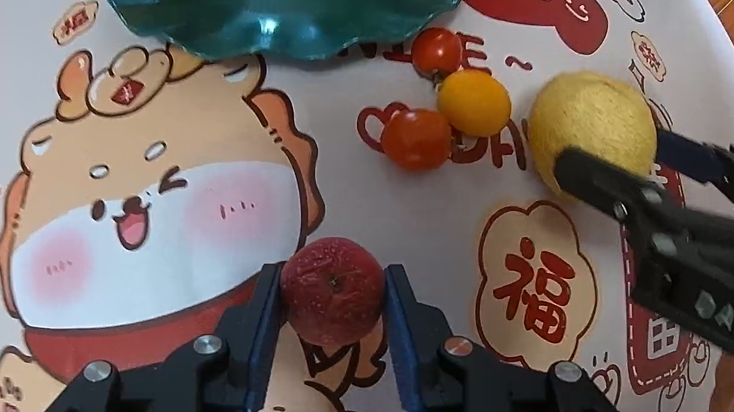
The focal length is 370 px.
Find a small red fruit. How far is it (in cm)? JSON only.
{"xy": [437, 47], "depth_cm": 17.1}
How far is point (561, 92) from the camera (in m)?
0.13
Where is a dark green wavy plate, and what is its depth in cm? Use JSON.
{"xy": [280, 1], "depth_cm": 19.3}
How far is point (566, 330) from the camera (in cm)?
15.0
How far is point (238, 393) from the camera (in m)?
0.07
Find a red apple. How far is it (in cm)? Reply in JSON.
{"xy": [333, 284], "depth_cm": 10.4}
